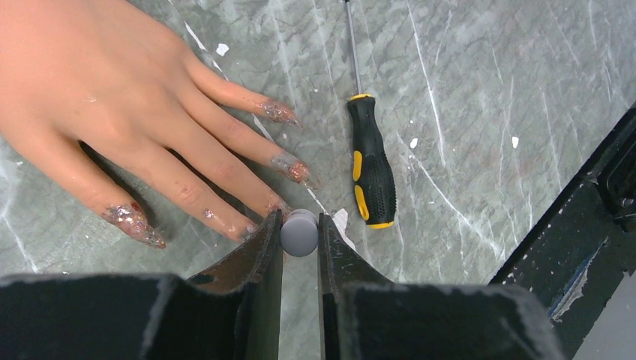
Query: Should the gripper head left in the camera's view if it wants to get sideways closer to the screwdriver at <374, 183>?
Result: no
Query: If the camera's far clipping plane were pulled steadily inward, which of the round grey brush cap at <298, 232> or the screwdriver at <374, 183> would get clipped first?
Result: the screwdriver
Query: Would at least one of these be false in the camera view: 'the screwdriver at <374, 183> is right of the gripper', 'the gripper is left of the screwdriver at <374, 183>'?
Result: no
